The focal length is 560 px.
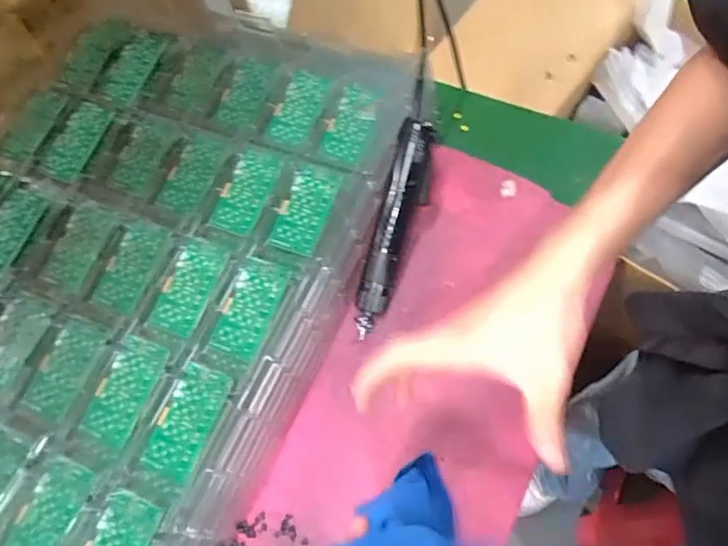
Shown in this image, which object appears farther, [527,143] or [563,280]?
[527,143]

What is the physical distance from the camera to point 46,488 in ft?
1.63

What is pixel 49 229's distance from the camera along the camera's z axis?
614 mm

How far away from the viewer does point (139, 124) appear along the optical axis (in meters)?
0.66

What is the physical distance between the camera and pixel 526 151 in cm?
66.5

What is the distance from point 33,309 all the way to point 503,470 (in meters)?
0.48

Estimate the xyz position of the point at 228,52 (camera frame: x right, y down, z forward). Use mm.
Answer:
(-157, -259, 673)

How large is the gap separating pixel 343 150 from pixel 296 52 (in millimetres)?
157

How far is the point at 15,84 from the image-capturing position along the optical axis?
1096 mm

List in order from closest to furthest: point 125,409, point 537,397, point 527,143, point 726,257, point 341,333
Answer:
1. point 537,397
2. point 125,409
3. point 341,333
4. point 527,143
5. point 726,257

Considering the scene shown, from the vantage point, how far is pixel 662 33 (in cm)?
94.6

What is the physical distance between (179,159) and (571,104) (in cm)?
75.2

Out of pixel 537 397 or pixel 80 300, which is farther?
pixel 80 300

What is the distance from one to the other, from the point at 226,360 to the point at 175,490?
0.12 meters

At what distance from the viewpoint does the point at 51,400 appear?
1.760 feet

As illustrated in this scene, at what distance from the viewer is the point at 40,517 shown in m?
0.49

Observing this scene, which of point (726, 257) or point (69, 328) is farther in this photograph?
point (726, 257)

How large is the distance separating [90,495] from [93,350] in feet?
0.44

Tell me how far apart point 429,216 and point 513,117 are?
0.17 metres

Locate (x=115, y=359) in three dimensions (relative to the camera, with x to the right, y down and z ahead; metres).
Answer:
(-0.229, 0.080, 0.537)

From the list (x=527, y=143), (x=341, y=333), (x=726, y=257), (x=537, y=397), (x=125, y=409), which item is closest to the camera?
(x=537, y=397)

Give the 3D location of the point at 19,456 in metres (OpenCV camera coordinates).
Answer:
(-0.299, 0.160, 0.511)

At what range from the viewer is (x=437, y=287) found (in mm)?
586
